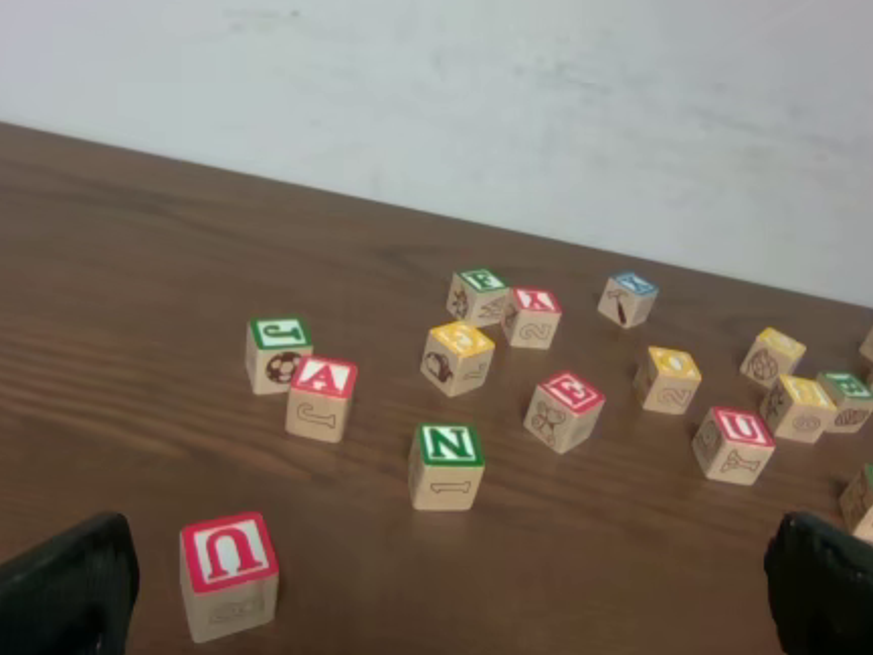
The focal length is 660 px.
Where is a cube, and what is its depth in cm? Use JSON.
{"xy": [227, 552], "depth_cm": 23.9}
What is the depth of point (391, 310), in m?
0.459
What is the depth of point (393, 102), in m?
0.567
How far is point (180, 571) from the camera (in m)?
0.238
